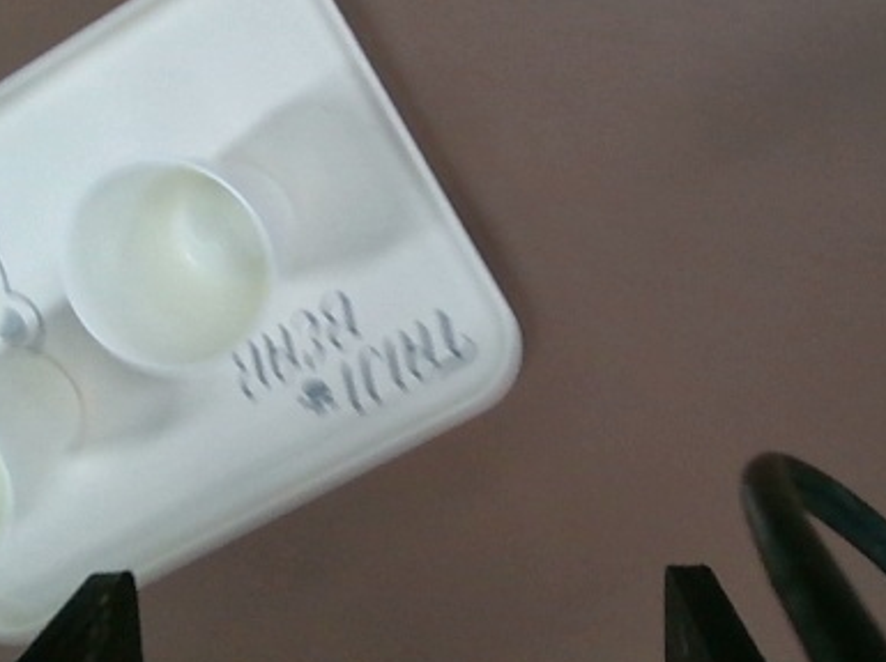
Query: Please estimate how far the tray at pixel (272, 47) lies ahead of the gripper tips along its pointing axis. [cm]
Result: Roughly 22.1 cm.
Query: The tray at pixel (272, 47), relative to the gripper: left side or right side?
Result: Left.
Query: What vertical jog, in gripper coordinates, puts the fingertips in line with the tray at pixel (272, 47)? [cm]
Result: Up by 12.2 cm.
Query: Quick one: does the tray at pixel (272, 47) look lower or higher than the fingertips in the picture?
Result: Higher.
